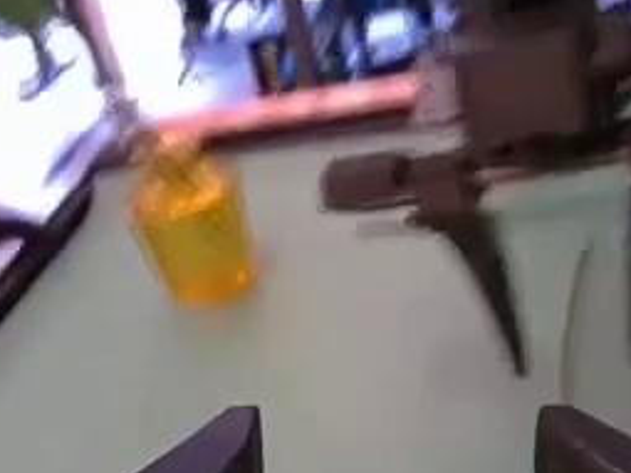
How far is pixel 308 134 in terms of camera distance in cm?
71.5

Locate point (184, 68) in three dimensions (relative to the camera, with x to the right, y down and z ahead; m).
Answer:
(-0.627, -0.801, 3.941)

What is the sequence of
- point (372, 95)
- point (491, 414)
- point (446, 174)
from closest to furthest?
point (446, 174) → point (491, 414) → point (372, 95)

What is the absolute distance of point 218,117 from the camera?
79.3cm

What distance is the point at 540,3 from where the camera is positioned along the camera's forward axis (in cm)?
28.9

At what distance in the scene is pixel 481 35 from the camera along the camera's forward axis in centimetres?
28.6

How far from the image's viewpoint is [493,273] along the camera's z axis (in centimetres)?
31.7

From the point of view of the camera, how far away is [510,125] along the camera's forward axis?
28.6 centimetres

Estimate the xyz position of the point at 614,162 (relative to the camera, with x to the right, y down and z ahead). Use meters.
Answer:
(0.113, -0.028, 0.304)

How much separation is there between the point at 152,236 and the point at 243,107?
353 millimetres

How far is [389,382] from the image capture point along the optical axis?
1.326ft

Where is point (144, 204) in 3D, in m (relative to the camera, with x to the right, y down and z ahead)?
(-0.104, -0.019, 0.495)

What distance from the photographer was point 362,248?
532 millimetres

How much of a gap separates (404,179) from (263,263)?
9.48 inches

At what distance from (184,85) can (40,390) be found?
11.303 ft

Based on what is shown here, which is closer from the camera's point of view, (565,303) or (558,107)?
(558,107)

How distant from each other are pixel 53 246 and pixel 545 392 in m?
0.408

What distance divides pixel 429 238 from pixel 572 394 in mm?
177

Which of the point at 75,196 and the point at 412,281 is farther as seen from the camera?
the point at 75,196

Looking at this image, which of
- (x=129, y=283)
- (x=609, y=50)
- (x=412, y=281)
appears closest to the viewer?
(x=609, y=50)

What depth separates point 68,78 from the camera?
447.3cm

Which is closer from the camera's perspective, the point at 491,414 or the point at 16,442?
the point at 491,414

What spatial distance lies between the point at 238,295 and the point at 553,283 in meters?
0.193
